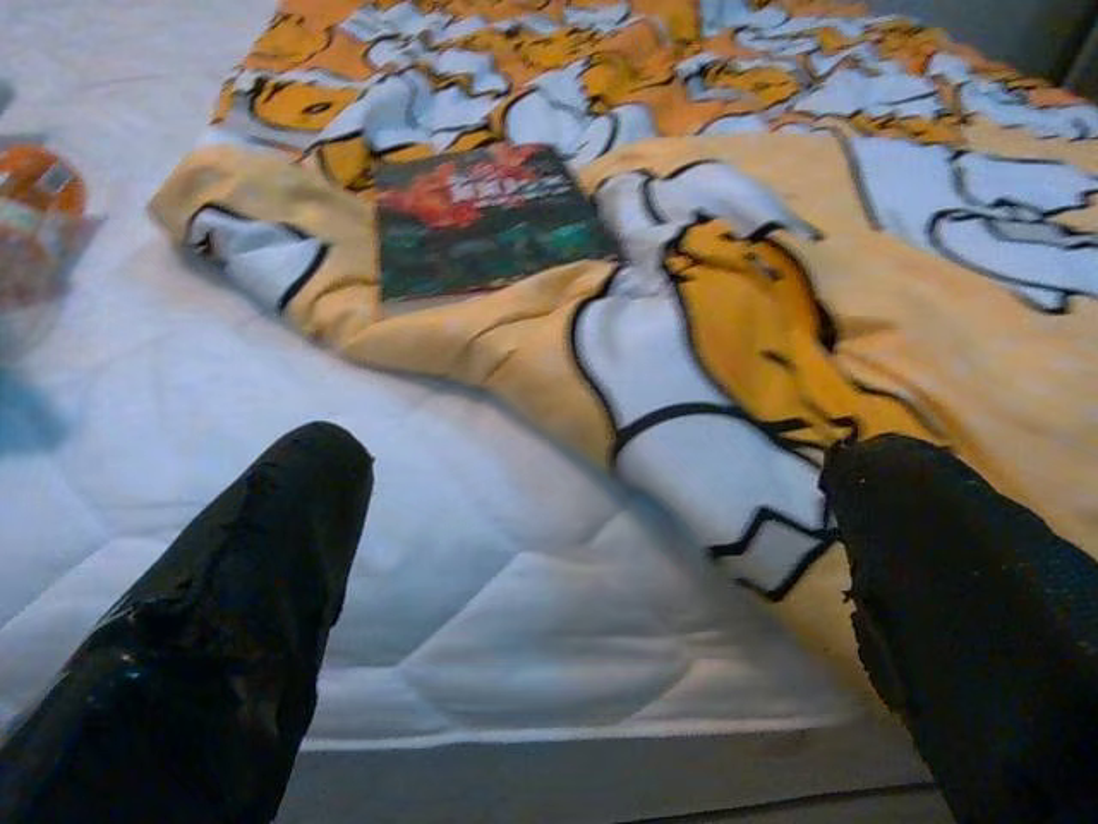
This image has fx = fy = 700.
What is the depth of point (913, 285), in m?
0.39
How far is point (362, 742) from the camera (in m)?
0.34
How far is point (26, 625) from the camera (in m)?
0.31
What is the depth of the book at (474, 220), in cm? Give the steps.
True span ≈ 13.5 cm
Edges: (378, 239), (585, 199)
Span in the image = sqrt((585 - 378)^2 + (239 - 199)^2) = 211 px
Depth = focal length * true span / span in the image = 700 * 13.5 / 211 = 44.8 cm
